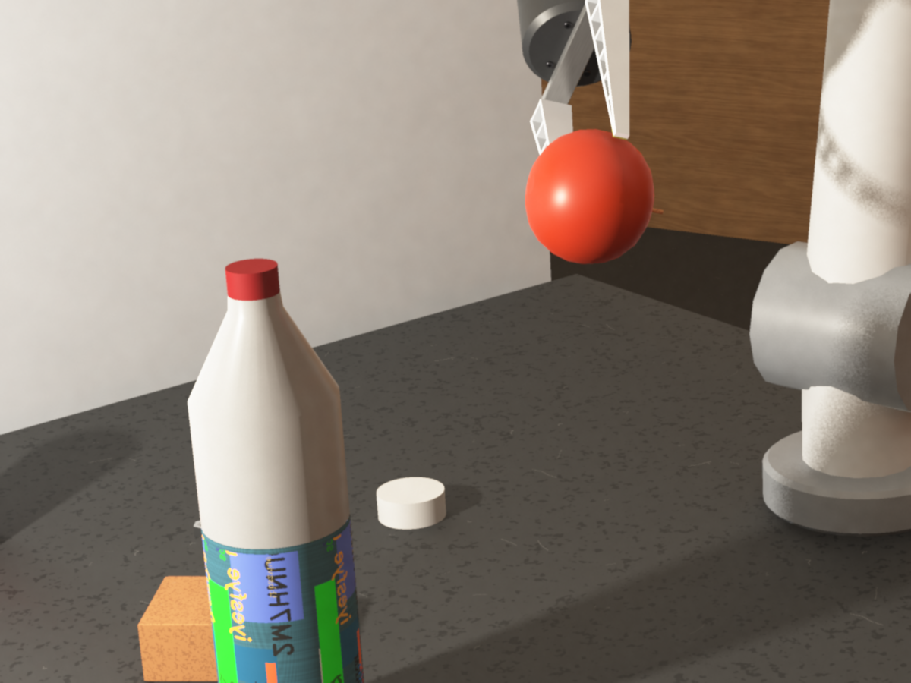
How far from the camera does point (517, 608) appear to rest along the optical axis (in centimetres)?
150.7

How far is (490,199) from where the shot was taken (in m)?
2.22

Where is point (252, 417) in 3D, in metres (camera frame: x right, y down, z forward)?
(-0.114, 0.043, 1.223)

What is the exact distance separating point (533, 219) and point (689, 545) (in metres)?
0.38

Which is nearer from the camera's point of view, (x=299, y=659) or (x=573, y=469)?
(x=299, y=659)

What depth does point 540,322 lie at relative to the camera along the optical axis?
209.1cm

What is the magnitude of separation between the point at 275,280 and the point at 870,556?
1.773ft

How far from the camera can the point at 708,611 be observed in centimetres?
148.4

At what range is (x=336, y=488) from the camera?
1261mm

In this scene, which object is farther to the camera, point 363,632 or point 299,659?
point 363,632

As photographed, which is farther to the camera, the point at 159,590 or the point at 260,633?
the point at 159,590

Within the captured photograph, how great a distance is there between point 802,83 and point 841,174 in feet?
11.72

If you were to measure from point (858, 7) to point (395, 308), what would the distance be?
0.77 m

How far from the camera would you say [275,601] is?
125.8 centimetres

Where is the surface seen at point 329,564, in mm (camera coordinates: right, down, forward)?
(-73, 129, 1265)

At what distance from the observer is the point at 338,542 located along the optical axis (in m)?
1.27

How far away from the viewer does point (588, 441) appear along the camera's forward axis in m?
1.79

